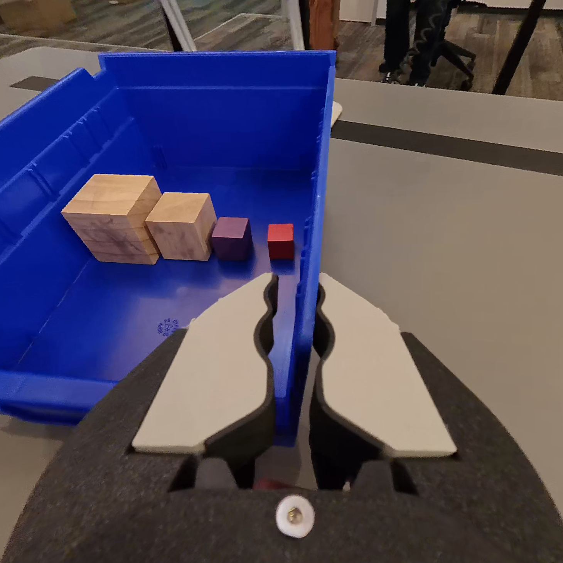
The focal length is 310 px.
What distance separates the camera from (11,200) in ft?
0.694

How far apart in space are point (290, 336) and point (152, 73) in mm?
266

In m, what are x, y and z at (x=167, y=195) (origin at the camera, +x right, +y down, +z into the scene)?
(-0.089, -0.066, 0.252)

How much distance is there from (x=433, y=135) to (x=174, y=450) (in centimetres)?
43.0

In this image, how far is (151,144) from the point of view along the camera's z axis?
13.37 inches

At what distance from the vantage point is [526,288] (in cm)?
22.6

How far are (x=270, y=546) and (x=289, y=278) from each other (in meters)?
0.203

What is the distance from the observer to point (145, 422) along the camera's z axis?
0.066 meters

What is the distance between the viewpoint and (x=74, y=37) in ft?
11.401

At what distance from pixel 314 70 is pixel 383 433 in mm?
297

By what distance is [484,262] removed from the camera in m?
0.246

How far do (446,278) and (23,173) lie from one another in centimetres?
30.9

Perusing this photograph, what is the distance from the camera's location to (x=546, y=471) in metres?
0.150

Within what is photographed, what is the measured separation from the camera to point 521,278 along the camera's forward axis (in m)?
0.232

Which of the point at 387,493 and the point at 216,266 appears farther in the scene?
the point at 216,266

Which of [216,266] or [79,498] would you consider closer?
[79,498]

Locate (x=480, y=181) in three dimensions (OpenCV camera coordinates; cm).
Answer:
(20.2, -10.0, 31.5)

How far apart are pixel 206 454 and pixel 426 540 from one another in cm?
4.1

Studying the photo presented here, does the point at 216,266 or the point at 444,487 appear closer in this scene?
the point at 444,487

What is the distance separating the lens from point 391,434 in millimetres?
62

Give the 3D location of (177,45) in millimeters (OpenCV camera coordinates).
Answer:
(-288, -655, 936)
